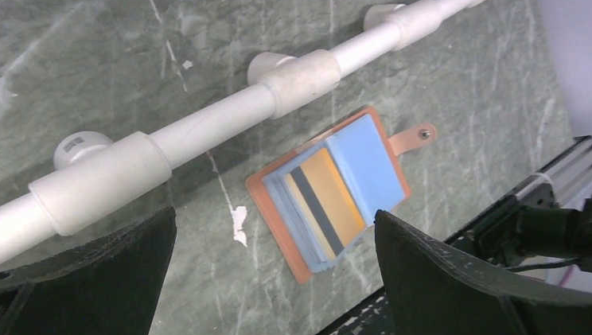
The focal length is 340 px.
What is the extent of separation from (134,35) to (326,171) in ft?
0.612

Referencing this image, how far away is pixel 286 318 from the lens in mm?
292

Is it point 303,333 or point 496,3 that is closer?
point 303,333

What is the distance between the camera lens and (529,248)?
1.453 ft

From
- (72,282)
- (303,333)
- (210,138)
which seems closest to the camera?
(72,282)

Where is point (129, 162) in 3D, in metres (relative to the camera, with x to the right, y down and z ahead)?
(-0.091, -0.003, 0.185)

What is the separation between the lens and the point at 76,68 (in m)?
0.231

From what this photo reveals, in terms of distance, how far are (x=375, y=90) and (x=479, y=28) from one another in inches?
8.87

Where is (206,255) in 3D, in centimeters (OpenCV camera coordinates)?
(-7.0, 6.9, 26.3)

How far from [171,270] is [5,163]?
0.125 meters

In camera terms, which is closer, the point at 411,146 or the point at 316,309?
the point at 316,309

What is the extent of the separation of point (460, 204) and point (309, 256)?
231 millimetres

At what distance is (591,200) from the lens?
15.98 inches

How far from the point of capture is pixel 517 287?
0.069m

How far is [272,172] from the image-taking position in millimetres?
281

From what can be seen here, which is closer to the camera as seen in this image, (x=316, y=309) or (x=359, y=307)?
(x=316, y=309)

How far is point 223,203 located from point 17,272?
0.643 feet

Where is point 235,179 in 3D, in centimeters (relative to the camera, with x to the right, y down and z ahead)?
(-4.9, 1.0, 28.1)

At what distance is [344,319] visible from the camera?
0.324 metres

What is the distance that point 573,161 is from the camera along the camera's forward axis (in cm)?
57.5

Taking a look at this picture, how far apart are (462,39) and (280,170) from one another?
33.4 cm

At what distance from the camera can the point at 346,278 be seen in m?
0.327

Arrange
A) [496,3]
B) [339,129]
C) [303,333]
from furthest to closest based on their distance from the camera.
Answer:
1. [496,3]
2. [339,129]
3. [303,333]
